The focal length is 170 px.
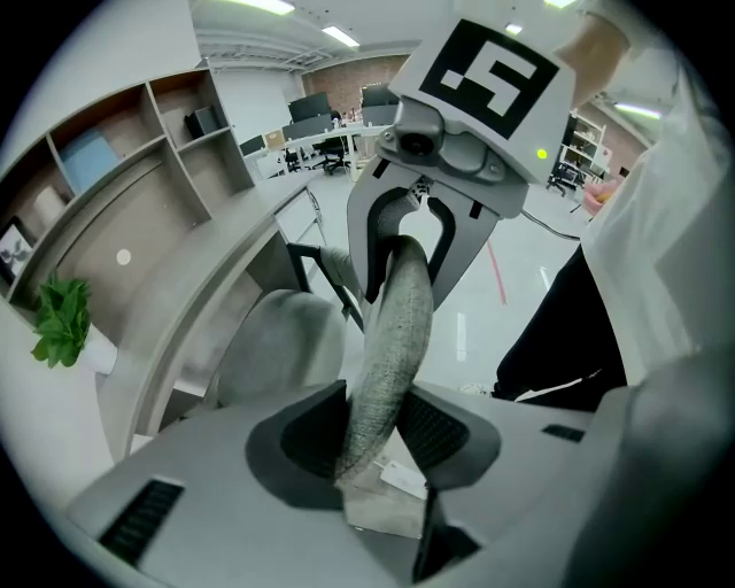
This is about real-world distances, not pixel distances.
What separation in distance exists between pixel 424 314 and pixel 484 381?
0.916 meters

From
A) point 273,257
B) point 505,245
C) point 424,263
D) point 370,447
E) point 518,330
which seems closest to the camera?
point 370,447

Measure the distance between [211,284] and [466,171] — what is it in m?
0.464

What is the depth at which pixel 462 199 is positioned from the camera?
3.65 inches

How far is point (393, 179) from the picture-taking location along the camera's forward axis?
0.101 m

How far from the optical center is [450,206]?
0.097 m

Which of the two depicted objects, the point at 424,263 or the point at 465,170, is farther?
the point at 424,263

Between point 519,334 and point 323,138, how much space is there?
2.990 meters

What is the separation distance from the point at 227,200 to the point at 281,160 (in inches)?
105.86

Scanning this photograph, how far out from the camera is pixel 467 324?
901 mm

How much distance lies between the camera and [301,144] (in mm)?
1990

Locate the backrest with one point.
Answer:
(285, 347)

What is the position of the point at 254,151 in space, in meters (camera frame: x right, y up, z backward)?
(-1.937, 2.459, -2.143)

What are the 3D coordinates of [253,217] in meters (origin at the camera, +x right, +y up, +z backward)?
(-0.305, 0.205, -0.392)

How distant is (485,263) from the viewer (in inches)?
44.93

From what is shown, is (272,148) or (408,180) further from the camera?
(272,148)

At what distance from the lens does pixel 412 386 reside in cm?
9.6

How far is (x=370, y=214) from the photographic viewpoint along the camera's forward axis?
117mm
